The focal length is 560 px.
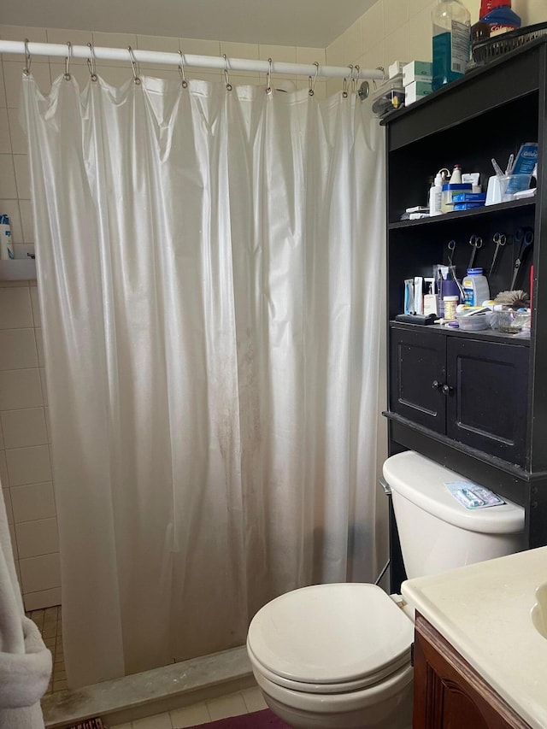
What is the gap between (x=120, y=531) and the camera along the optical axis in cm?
181

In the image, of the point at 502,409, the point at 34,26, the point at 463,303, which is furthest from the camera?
the point at 34,26

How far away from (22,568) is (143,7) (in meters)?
2.21

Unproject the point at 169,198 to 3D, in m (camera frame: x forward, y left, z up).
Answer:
(1.65, 0.31, 0.49)

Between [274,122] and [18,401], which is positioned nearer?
[274,122]

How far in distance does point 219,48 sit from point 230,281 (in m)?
1.09

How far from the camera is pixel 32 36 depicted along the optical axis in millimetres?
2035

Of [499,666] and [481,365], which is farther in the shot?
[481,365]

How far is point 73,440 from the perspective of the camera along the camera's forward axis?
5.52ft

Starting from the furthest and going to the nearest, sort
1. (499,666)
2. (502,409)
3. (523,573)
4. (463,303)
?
(463,303), (502,409), (523,573), (499,666)

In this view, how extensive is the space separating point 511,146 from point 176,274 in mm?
991

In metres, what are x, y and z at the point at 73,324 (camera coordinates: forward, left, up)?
(1.63, 0.58, 0.12)

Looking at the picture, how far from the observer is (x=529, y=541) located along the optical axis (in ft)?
4.07

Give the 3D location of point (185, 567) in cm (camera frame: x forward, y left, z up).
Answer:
(188, 30, -69)

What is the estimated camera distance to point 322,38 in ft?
7.22

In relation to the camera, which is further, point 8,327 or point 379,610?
point 8,327

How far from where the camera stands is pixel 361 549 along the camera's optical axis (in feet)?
6.81

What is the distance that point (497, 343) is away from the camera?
1.28 m

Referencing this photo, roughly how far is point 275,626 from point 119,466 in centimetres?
69

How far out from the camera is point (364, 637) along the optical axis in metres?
1.40

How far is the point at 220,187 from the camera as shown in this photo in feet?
5.58

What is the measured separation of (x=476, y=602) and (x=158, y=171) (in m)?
1.38

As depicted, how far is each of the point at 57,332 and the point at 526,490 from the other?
1303mm
